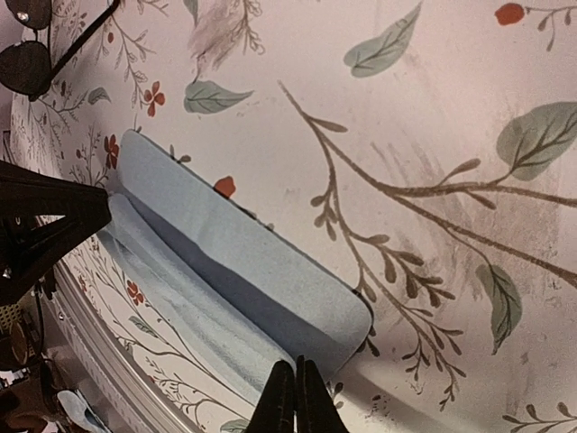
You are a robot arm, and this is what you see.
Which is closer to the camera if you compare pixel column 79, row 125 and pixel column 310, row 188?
Pixel column 310, row 188 is in front.
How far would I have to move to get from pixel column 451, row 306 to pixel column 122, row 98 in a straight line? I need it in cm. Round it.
I get 16 centimetres.
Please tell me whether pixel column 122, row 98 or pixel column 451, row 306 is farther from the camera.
I think pixel column 122, row 98.
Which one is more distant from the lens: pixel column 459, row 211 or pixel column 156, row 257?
I think pixel column 156, row 257.
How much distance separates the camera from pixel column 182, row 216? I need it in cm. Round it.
It's roughly 12 centimetres from the lens.
